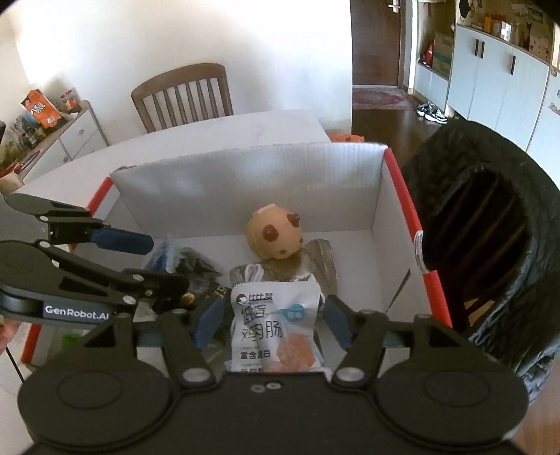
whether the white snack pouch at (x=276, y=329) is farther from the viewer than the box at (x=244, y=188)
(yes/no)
No.
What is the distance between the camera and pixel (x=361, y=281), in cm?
Its depth is about 24.1 cm.
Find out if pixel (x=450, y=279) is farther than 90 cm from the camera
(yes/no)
No.
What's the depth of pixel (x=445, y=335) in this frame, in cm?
Around 6.9 cm.
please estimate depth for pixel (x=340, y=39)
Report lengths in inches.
I'd estimate 33.6 in.
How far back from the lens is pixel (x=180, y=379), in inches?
The depth is 2.1 in.
